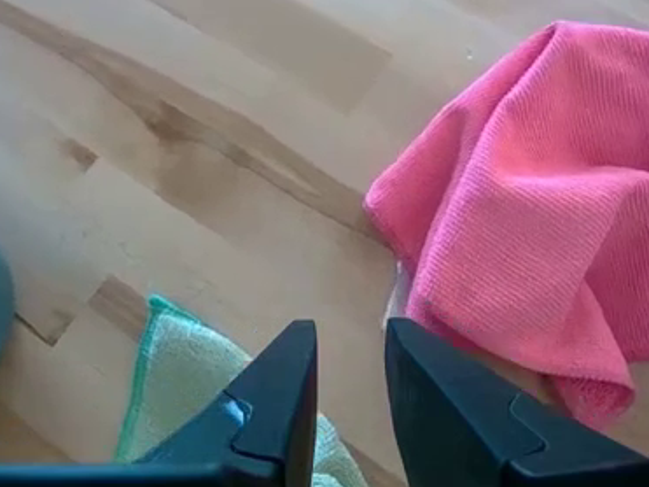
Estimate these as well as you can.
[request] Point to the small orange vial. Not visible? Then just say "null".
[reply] null
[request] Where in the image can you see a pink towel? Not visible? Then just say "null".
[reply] (611, 204)
